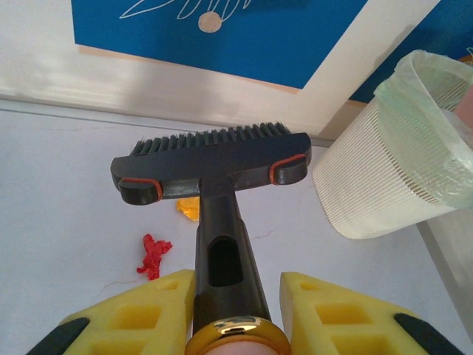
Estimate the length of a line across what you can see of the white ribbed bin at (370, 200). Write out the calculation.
Actual size: about 20.5 cm
Opposite edges: (337, 139), (400, 227)
Size in pixels = sqrt((400 - 337)^2 + (227 - 139)^2) = 108 px
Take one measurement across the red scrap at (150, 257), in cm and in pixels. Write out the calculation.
Actual size: about 5.0 cm
Opposite edges: (144, 272), (158, 240)
Size in pixels = sqrt((158 - 144)^2 + (272 - 240)^2) = 35 px
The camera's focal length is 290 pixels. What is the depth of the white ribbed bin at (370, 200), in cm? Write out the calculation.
Distance = focal length * actual size / size in pixels = 290 * 20.5 / 108 = 55.0 cm
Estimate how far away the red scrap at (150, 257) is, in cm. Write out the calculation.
Distance = focal length * actual size / size in pixels = 290 * 5.0 / 35 = 41.4 cm
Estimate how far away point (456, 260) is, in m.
0.689
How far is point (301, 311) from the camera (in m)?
0.070
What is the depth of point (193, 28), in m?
0.450
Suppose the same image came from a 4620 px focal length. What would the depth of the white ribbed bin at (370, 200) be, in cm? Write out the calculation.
Distance = focal length * actual size / size in pixels = 4620 * 20.5 / 108 = 876.9 cm
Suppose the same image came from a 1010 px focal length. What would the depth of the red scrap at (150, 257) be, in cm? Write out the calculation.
Distance = focal length * actual size / size in pixels = 1010 * 5.0 / 35 = 144.3 cm
